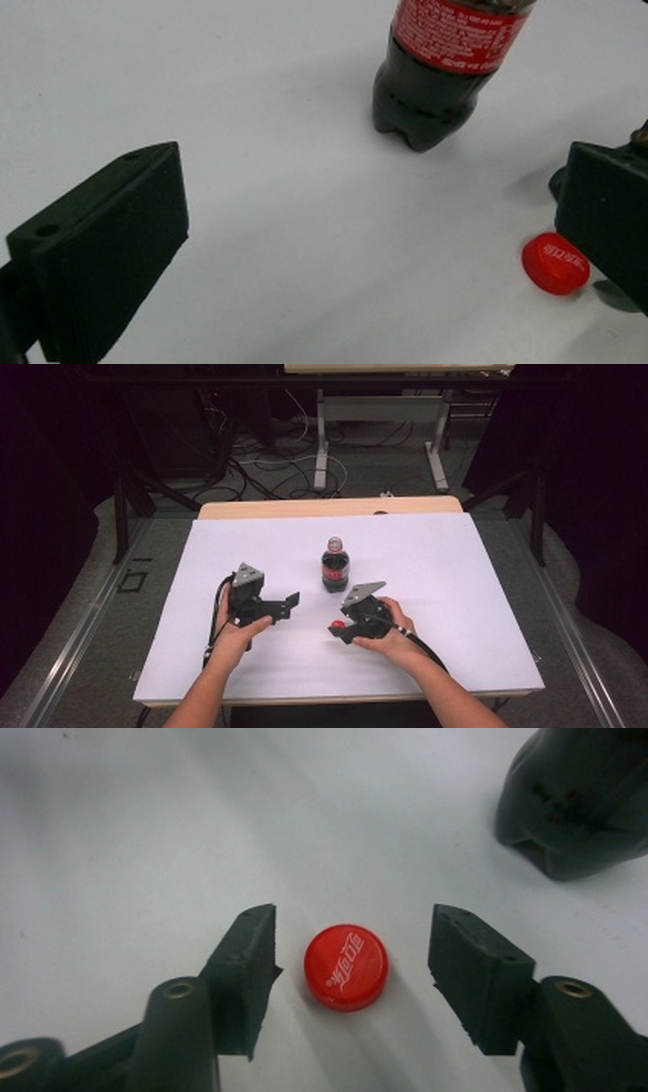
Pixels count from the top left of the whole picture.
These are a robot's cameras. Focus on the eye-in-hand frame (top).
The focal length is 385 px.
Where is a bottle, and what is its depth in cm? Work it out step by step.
Location: (449, 37)
Edge pixels: (392, 19), (505, 54)
Span in pixels = sqrt((505 - 392)**2 + (54 - 19)**2) = 118 px
Physical span ~ 5.9 cm
Distance = focal length * physical span / span in pixels = 385 * 5.9 / 118 = 19.2 cm
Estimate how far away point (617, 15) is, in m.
0.417
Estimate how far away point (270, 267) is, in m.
0.178
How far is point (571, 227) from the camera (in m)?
0.087
